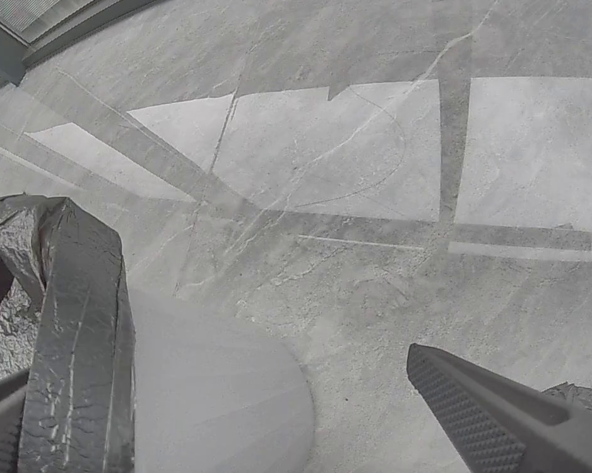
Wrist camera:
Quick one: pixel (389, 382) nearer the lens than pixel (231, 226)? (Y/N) Y
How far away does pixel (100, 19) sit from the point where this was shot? ~67.5 centimeters
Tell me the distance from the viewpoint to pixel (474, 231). ~26.7 centimeters
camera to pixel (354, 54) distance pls ~36.0 centimeters
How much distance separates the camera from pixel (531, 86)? ~27.2 centimeters
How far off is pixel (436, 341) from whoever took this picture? ~25.7 centimeters
